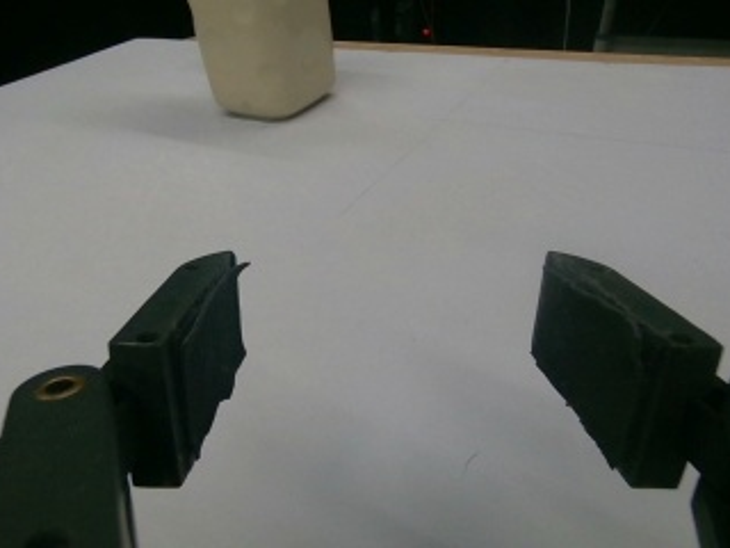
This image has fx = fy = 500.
point-to-point distance the cup located at <263, 58>–pixel <3, 149> (mm)	222
pixel <336, 512> depth from viewpoint (mm)	134
direct distance pixel <402, 60>–pixel <331, 432> (mm)	398
